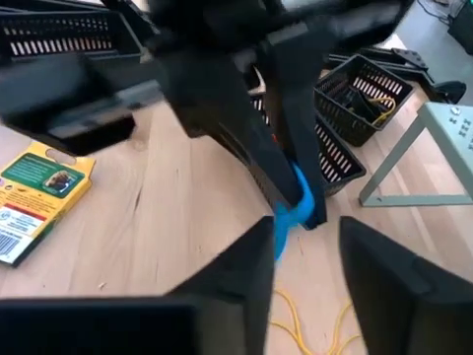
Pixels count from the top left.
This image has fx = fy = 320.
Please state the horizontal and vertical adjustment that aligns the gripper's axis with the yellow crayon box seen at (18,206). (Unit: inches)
Go 9.5 in to the left and 2.7 in down.
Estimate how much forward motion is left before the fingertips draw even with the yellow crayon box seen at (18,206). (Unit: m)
0.155 m from the fingertips.
